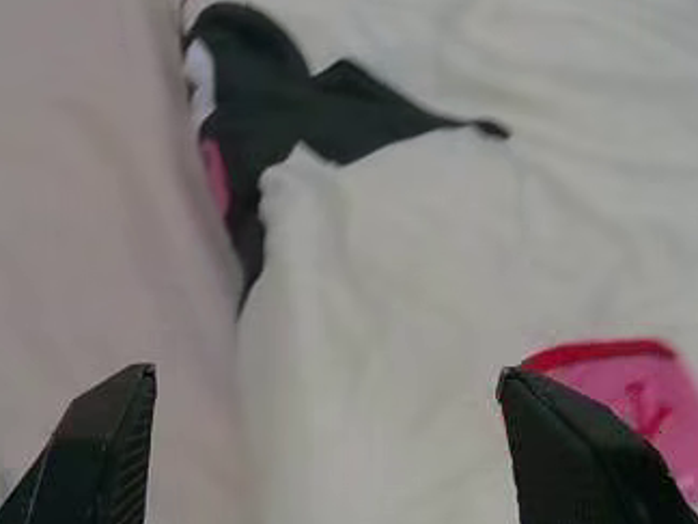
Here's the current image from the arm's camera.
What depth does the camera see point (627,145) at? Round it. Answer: 15 in
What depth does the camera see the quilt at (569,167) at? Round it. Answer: 15 in
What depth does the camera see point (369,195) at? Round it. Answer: 15 in
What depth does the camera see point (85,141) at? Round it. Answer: 18 in
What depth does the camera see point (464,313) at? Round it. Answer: 13 in
